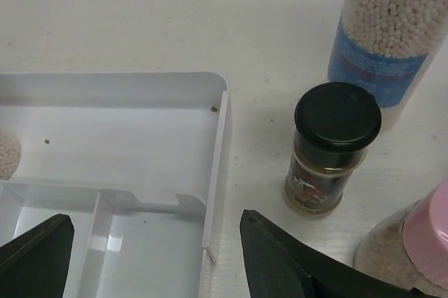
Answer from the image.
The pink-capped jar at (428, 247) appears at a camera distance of 16.6 centimetres.
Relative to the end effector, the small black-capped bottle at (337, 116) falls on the right.
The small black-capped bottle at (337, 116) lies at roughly 19.2 centimetres from the camera.
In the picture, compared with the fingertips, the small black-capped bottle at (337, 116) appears higher.
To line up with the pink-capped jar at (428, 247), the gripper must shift right.
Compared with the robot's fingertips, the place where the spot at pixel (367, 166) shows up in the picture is higher.
